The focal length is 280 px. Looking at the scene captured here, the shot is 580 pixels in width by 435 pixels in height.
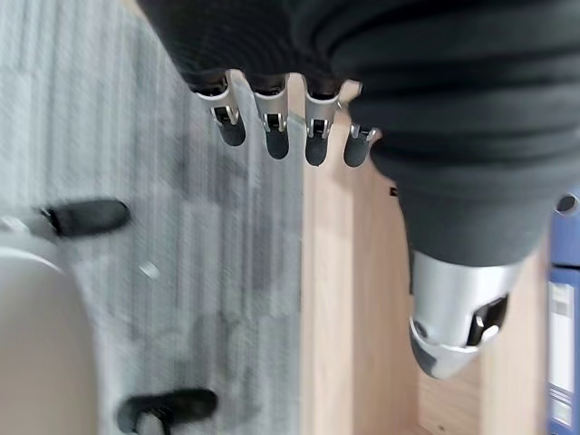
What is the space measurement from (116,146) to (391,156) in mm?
603

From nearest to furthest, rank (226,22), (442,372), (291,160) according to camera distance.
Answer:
(226,22) < (442,372) < (291,160)

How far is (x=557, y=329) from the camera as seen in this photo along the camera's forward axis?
364 mm

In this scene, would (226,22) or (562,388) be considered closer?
(226,22)

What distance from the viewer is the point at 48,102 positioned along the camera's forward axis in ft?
1.59

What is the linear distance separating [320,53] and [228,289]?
1.961ft

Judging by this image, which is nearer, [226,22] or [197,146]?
[226,22]

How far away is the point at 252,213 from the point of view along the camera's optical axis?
64.5 cm

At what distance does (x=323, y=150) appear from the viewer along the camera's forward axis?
0.19 meters

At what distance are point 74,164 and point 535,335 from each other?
0.74 metres

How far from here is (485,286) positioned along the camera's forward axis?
0.07m

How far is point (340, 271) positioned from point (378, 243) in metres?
0.13

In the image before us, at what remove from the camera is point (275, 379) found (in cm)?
66.4

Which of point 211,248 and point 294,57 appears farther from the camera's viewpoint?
point 211,248

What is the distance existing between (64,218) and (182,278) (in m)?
0.22

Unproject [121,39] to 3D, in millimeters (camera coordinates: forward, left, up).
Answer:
(535, 328, 362)

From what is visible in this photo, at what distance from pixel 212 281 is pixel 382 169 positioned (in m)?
0.58

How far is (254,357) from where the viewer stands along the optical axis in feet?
2.10

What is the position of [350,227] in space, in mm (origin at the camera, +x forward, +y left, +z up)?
(685, -132, 12)

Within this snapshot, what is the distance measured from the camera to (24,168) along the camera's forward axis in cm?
46.7

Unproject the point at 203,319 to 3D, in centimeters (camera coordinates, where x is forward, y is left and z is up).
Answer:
(59.0, 19.3, -18.3)

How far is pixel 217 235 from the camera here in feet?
1.99

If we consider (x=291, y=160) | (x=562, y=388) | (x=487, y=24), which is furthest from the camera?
(x=291, y=160)
